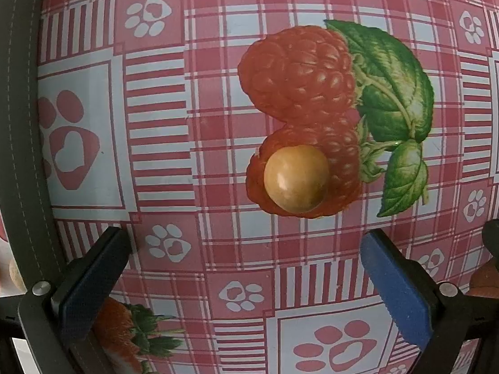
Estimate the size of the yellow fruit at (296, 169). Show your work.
Physical span ≈ 2.3 cm
Opposite edges: (296, 145), (296, 213)
Span in pixels = 213 - 145 = 68 px
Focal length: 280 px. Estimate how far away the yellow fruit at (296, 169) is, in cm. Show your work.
Distance from the camera = focal length × physical span / span in pixels = 280 × 2.3 / 68 = 9.5 cm
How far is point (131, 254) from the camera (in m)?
0.111
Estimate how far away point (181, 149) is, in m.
0.105
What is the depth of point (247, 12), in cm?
9.9
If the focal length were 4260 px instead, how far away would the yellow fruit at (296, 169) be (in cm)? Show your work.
Distance from the camera = focal length × physical span / span in pixels = 4260 × 2.3 / 68 = 144.1 cm
